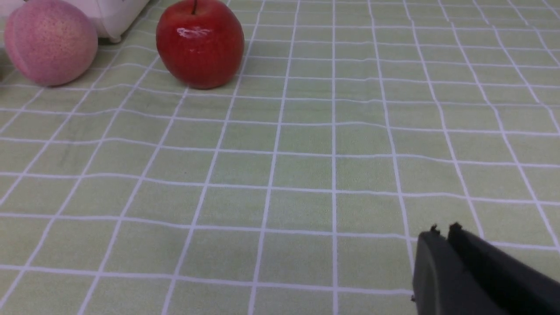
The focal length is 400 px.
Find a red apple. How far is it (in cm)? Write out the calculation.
Location: (201, 42)
Opposite edges: (156, 44), (243, 44)
Apparent span = 243 - 156 = 87 px
Real span ≈ 7.9 cm
Depth = focal length · real span / apparent span = 400 · 7.9 / 87 = 36.3 cm
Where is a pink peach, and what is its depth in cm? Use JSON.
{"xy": [50, 41], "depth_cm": 35.8}
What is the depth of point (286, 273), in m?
0.240
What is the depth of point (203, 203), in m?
0.282
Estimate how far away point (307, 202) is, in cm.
28.1
